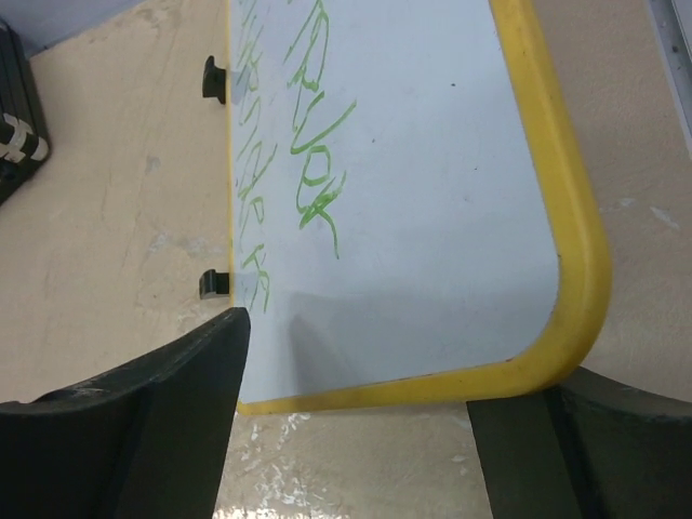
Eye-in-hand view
Q: Could you estimate how far the yellow-rimmed white whiteboard at 433,195 is from the camera, in cm? Round it. Leave out the unit.
A: 10
Q: Could you estimate how far the point at 257,435 is from the camera, in cm? Round it. Leave out the unit.
A: 24
Q: Could you estimate how far the point at 368,493 is from the camera, in cm? Round it. Leave out the unit.
A: 21
